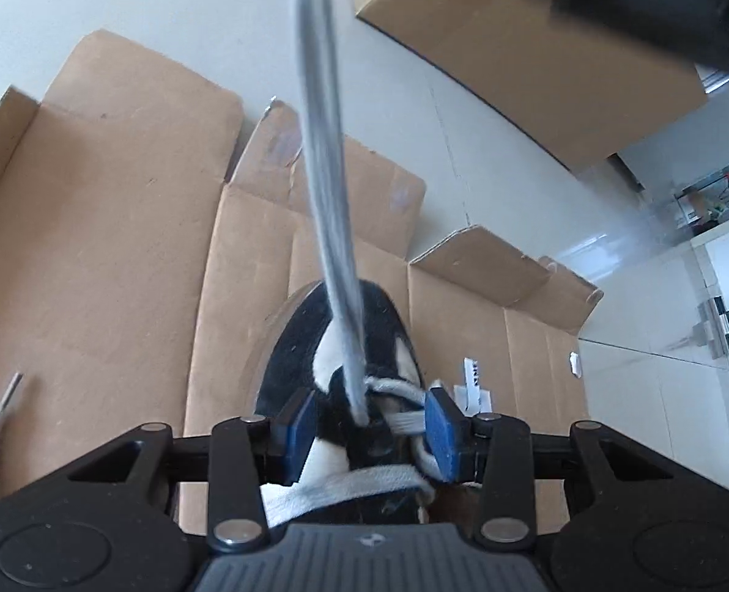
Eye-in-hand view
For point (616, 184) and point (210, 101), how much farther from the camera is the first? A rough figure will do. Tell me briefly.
In this image, point (616, 184) is behind point (210, 101) by roughly 0.87 metres.
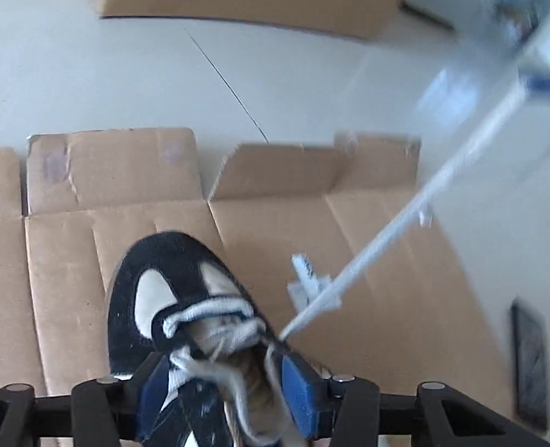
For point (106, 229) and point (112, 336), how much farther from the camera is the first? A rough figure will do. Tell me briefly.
In this image, point (106, 229) is behind point (112, 336) by roughly 0.08 metres.
